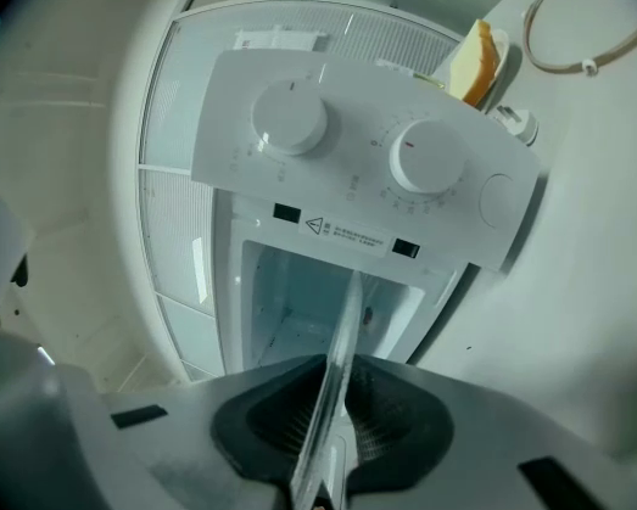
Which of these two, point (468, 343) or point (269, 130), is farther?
point (468, 343)

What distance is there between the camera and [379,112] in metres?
0.095

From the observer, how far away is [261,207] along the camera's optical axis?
0.154 m

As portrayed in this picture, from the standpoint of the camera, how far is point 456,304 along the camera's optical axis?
0.542 feet

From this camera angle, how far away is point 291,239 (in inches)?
6.39

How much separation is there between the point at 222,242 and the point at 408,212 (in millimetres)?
166

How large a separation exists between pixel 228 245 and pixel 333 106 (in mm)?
147

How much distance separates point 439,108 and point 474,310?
0.581ft

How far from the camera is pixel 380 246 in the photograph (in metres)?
0.150

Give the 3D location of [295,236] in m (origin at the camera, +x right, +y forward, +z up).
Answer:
(-0.020, 0.161, 0.016)

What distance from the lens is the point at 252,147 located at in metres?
0.114

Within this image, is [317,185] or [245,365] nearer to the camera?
[317,185]

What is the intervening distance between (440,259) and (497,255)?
51 millimetres

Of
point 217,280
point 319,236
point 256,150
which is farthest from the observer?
point 217,280

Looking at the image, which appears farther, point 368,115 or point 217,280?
point 217,280

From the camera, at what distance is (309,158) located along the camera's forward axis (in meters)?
0.114

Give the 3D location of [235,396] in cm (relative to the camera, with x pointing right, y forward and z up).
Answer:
(-3.2, 5.6, -5.1)

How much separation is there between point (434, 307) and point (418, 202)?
117mm

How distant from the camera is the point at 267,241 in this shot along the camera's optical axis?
6.56 inches

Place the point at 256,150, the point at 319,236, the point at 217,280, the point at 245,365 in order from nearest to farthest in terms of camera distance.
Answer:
the point at 256,150 → the point at 319,236 → the point at 217,280 → the point at 245,365

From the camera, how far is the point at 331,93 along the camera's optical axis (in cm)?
9.5

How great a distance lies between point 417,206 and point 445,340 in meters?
0.160

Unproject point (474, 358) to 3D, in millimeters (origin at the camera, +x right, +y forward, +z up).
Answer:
(141, 119, -96)
